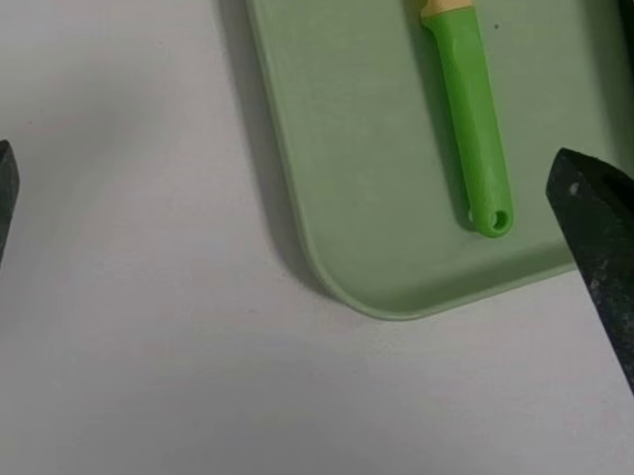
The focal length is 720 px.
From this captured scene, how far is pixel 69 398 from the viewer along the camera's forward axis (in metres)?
0.214

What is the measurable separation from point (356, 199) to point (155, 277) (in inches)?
2.74

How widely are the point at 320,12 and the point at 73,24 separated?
0.078 metres

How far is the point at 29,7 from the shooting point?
200 millimetres

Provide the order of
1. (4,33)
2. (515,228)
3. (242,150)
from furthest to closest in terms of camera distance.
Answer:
1. (515,228)
2. (242,150)
3. (4,33)

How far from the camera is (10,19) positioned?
0.198 metres

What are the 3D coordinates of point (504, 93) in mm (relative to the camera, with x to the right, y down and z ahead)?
(63, -50, 253)

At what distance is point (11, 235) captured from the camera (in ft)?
0.669

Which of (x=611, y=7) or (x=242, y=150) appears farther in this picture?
(x=611, y=7)

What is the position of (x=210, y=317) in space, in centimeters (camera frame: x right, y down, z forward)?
(-3.5, 2.5, 22.7)

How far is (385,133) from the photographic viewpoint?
0.239 m

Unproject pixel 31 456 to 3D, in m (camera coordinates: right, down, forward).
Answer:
(-0.087, 0.067, 0.212)

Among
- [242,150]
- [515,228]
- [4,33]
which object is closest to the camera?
[4,33]

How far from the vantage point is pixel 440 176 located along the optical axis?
0.247m

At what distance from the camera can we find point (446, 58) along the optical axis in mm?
233

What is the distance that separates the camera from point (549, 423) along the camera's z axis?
0.273 metres

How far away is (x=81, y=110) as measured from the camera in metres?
0.207

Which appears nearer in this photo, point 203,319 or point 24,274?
point 24,274

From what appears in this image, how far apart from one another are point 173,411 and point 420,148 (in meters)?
0.118

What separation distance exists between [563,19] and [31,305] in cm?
20.4

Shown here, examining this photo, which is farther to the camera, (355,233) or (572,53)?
(572,53)

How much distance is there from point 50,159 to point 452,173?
13.2cm

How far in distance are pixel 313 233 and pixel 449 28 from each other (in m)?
0.078
